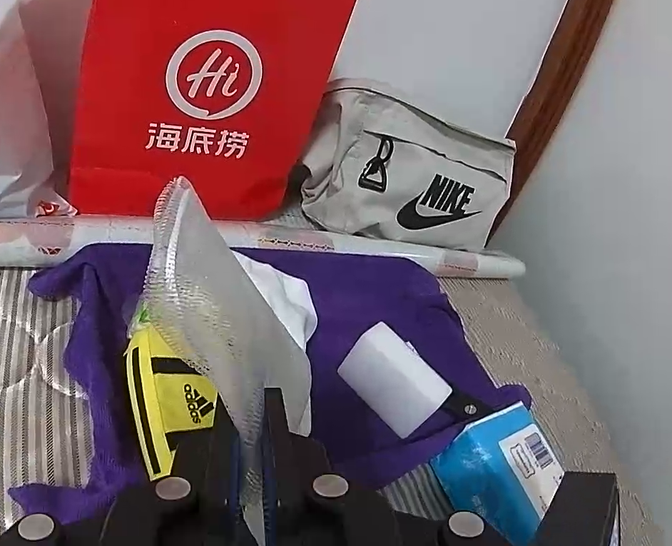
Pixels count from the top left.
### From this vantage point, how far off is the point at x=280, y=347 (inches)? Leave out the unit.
5.5

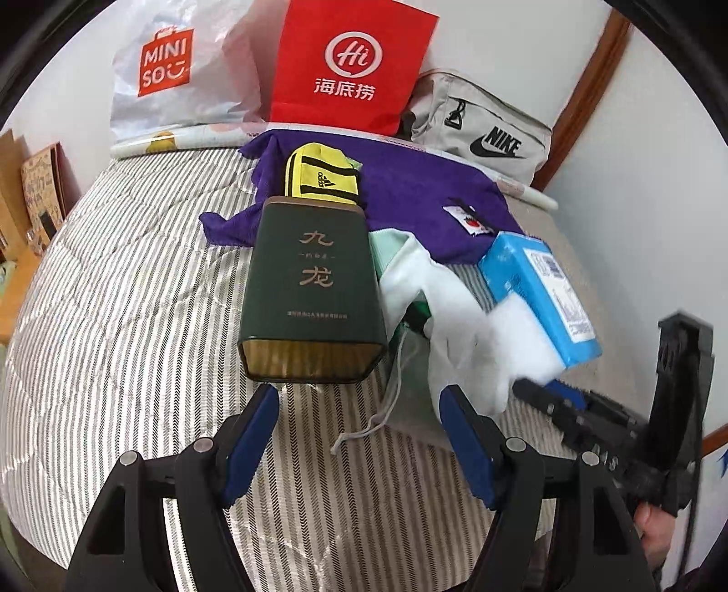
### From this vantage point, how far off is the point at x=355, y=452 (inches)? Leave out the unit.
6.6

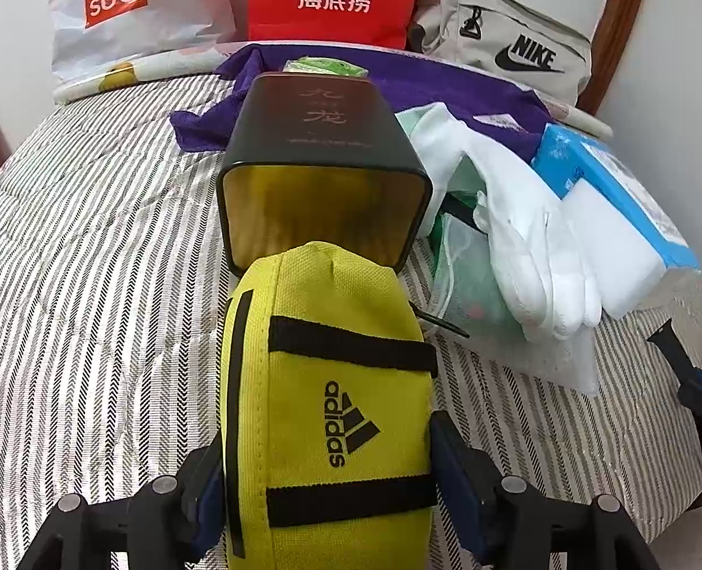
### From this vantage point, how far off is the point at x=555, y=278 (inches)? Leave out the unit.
5.6

